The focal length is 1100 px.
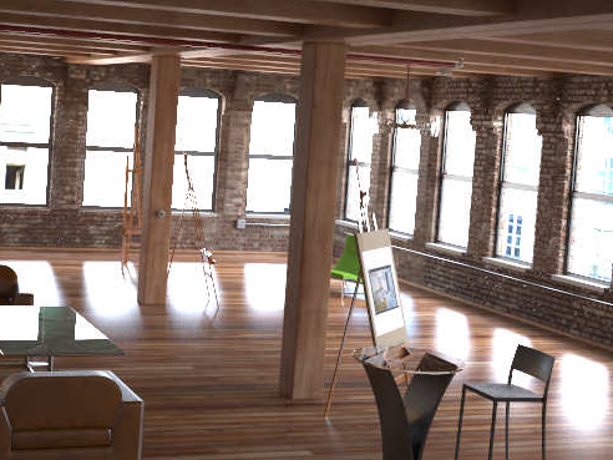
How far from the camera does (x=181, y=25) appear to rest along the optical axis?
8.88m

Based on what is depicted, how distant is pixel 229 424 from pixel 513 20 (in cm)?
391

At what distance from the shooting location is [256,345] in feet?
38.6

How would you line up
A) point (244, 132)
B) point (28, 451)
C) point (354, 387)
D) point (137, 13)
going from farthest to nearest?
point (244, 132) > point (354, 387) > point (137, 13) > point (28, 451)

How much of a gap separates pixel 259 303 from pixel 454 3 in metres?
8.35

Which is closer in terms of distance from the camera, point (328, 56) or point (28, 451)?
point (28, 451)

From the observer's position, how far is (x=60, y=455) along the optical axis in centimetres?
686

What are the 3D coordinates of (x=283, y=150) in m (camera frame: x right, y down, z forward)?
(-0.42, -1.42, 19.68)

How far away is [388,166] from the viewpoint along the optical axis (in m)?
18.1

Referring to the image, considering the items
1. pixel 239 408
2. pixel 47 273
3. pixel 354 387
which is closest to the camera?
pixel 239 408

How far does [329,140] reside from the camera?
954 cm

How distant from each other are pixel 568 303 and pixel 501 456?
222 inches

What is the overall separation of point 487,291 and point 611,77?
3566mm

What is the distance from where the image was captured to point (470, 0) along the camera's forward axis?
21.5 feet

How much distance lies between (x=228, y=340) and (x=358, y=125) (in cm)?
809

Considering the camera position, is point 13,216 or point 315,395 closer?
point 315,395

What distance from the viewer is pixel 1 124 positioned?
17.5m

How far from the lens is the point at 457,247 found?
16372 millimetres

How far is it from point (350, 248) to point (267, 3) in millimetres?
8856

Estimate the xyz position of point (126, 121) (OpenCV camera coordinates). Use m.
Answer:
(-3.03, -1.83, 18.38)

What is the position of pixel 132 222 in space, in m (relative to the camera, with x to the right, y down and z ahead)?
(-2.93, -0.12, 18.46)

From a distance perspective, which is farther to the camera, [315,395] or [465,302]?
[465,302]

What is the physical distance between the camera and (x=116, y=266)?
16664mm
